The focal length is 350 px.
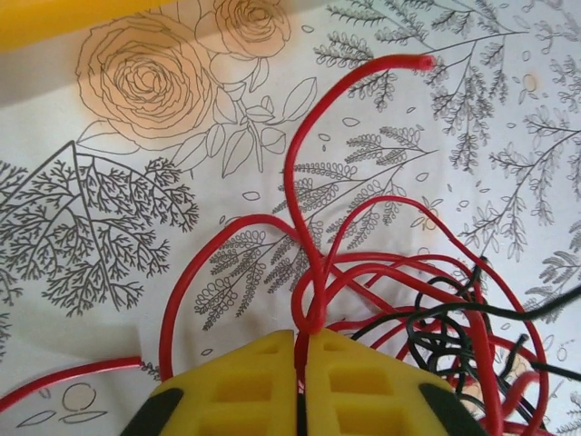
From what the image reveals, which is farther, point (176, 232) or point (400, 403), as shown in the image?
point (176, 232)

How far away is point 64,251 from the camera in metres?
0.093

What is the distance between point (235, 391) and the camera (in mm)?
73

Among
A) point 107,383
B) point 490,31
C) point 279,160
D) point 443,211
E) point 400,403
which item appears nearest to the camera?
point 400,403

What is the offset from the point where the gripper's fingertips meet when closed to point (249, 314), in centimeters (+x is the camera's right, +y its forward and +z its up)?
(-1.6, 1.6, 0.5)

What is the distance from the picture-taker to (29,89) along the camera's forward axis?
94 mm

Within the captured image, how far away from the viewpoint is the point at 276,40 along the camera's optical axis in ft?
0.403

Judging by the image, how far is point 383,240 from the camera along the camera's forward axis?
0.131 meters

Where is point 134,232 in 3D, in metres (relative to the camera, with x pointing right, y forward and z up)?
(-0.045, 0.100, -0.004)

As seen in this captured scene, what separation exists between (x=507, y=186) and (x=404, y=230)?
6.2cm

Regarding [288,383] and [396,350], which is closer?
[288,383]

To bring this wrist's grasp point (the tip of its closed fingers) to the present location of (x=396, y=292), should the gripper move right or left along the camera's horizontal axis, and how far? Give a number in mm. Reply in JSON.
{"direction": "right", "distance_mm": 36}

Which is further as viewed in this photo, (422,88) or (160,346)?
(422,88)

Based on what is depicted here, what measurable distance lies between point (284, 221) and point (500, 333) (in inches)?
4.20

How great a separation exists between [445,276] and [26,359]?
0.442 ft

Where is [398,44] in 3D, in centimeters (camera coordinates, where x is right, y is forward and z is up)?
(4.3, 14.3, 7.1)

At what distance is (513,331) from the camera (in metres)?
0.150

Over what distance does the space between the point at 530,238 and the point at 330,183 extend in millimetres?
104

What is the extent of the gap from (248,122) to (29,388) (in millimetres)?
94

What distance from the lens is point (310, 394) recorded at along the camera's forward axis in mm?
62

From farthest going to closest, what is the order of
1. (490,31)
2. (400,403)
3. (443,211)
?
(490,31) > (443,211) > (400,403)

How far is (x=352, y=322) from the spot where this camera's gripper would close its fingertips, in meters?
0.034

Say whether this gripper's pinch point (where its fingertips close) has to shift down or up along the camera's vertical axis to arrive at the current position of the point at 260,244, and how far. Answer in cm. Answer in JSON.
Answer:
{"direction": "up", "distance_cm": 2.6}

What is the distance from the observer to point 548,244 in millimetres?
164

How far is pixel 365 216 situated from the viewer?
0.129 metres

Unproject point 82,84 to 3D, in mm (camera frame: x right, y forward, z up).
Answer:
(-60, 99, 38)

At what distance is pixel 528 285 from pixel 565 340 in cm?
3.4
